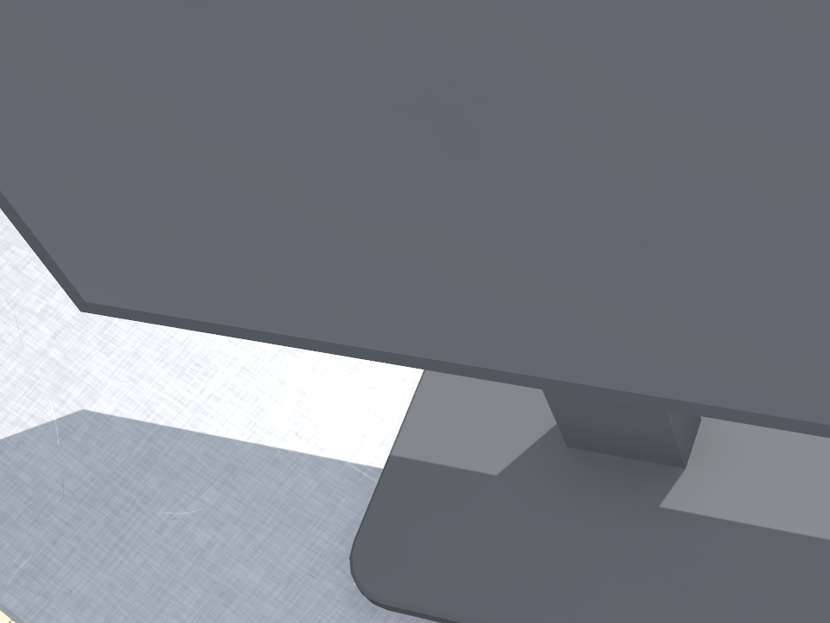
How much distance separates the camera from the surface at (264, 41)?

23.4 inches

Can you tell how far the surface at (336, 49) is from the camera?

23.0 inches

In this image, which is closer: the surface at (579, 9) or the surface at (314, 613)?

The surface at (579, 9)

